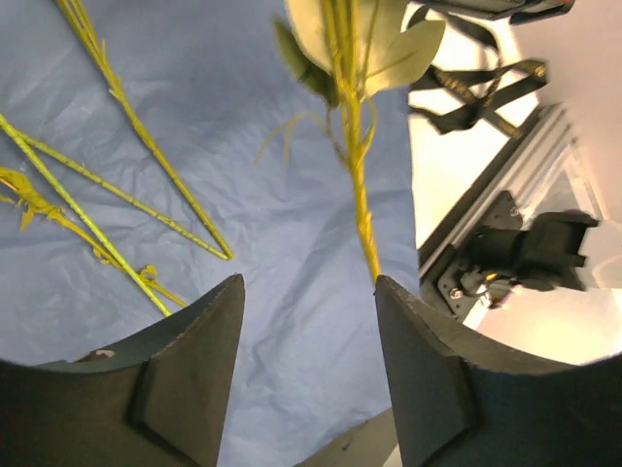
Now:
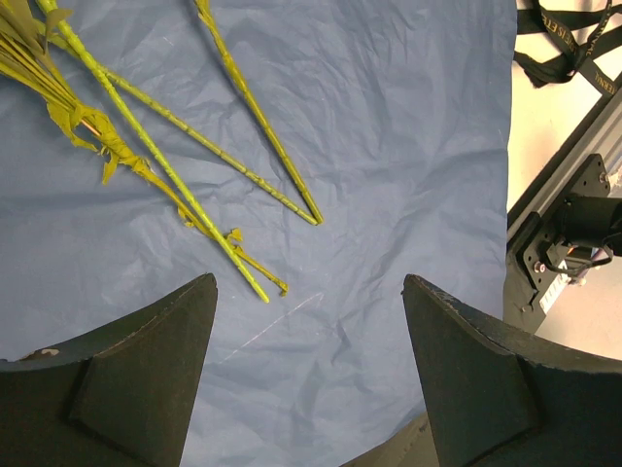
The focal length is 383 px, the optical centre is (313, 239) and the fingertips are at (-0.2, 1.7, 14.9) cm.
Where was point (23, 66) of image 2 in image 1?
out of view
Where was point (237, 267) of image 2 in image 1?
[150, 298]
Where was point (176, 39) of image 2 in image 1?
[93, 108]
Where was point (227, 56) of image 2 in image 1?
[137, 122]
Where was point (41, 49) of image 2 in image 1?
out of view
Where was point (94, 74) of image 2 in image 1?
[15, 141]
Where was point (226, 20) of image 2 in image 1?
[140, 91]
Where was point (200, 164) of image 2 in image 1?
[115, 211]
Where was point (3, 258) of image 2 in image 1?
out of view
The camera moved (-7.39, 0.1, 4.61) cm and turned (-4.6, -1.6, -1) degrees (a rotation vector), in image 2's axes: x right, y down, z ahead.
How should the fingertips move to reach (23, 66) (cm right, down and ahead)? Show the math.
In image 1: out of view, so can't triangulate
Depth ≈ 18.1 cm
Right of the camera ≈ -13.9 cm
Down from the camera ≈ -8.3 cm
From the fingertips = (right, down, depth) - fingertips = (-13.9, -8.3, 18.1) - (-0.2, 1.7, 14.9) = (-13.7, -10.0, 3.2) cm
Between the fingers? no
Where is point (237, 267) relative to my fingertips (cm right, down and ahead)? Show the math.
In image 1: (150, 298)
Lens distortion: small
With the camera's turn undone = (150, 298) rotated by (4.6, 1.6, 1) degrees = (163, 264)
Disparity in x = 163 - 237 = -74 px
Pixels from centre = 163 - 313 = -150 px
Depth = (focal length × move right - pixels from centre × move ahead) / disparity = (383 × (-7.39) - (-150) × 4.61) / (-74) = (-2830.37 - (-691.5)) / (-74) = -2138.87 / (-74) = 28.9 cm
Right of the camera = (x - centre x) × depth / focal length = (237 - 313) × 28.9 / 383 = -5.7 cm
Down from the camera = (y - centre y) × depth / focal length = (267 - 239) × 28.9 / 383 = 2.1 cm
From the fingertips = (right, down, depth) - fingertips = (-5.7, 2.1, 28.9) - (-0.2, 1.7, 14.9) = (-5.5, 0.4, 14.0) cm
Between the fingers? no
